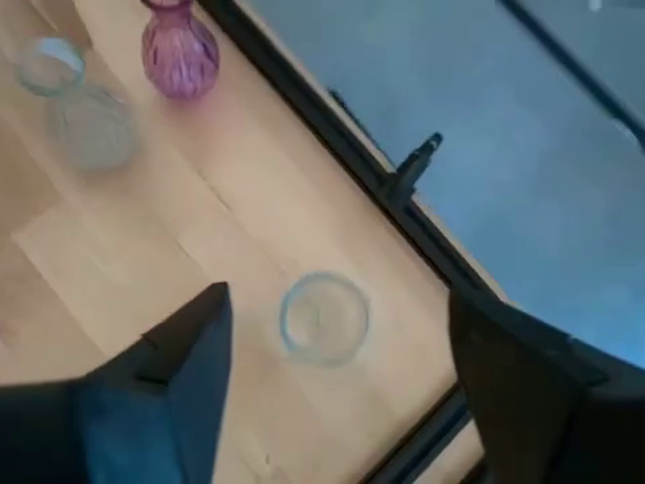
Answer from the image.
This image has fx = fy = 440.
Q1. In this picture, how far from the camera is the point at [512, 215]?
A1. The distance between the lens and the point at [512, 215] is 1.40 meters.

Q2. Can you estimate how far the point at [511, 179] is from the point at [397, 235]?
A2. The point at [397, 235] and the point at [511, 179] are 1.20 meters apart.

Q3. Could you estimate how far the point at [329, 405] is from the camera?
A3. From the viewpoint of this photo, the point at [329, 405] is 0.34 meters away.

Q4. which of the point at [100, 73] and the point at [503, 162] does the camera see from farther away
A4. Between the point at [100, 73] and the point at [503, 162], the greater distance from the camera belongs to the point at [503, 162].

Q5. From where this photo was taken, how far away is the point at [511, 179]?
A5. From where the picture was taken, the point at [511, 179] is about 1.42 meters away.

